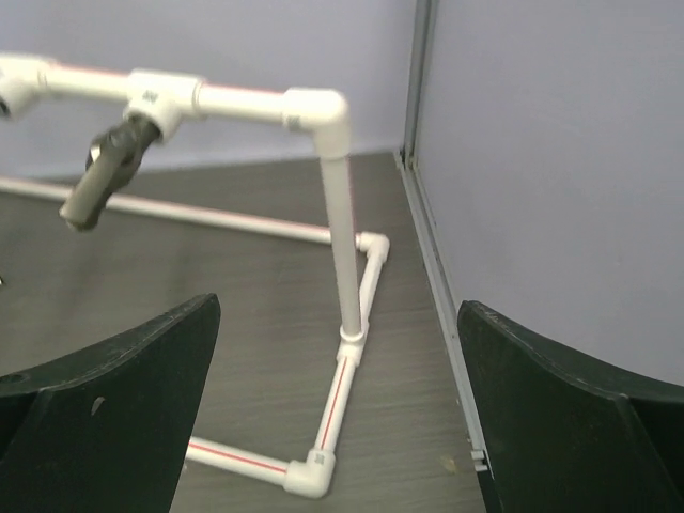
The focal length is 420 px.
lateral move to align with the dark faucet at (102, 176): left by 5.4 inches
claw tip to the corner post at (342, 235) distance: 10.6 inches
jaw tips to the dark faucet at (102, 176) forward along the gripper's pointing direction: 4.2 inches
